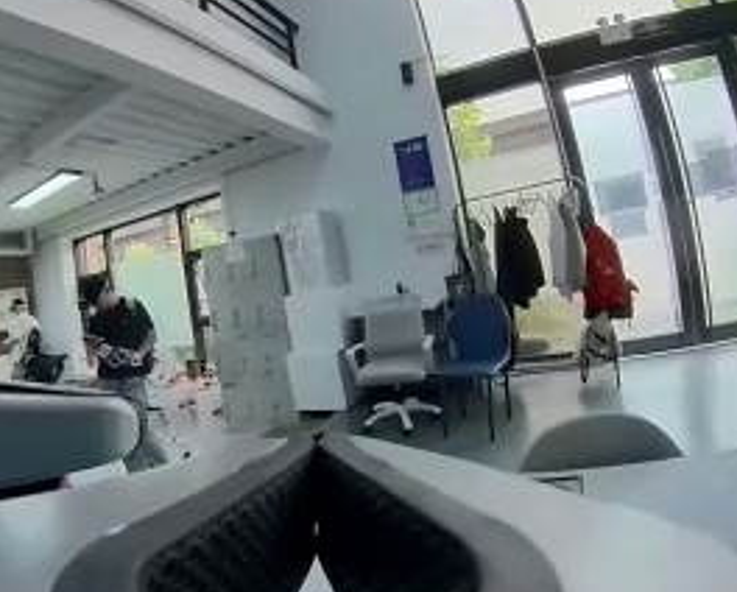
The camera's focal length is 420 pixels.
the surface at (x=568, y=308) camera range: 3.650 metres
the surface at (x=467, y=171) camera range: 3.716 metres
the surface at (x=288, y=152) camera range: 3.939 metres
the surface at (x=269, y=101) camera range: 2.915 metres
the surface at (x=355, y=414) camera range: 3.368 metres
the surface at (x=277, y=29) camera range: 3.575 metres
